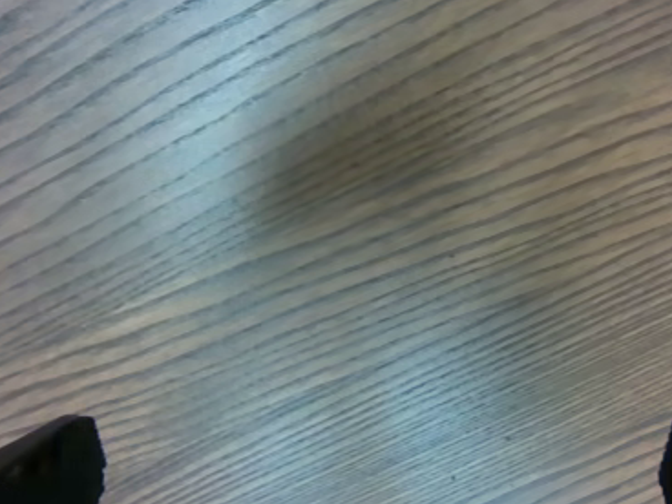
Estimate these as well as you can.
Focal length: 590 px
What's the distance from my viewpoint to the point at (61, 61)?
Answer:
About 22.5 cm.
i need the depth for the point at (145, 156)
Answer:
About 23.6 cm.
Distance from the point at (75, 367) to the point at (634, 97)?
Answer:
About 26.3 cm.
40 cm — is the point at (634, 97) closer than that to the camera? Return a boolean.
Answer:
True
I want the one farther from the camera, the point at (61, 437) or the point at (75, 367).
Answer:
The point at (75, 367).
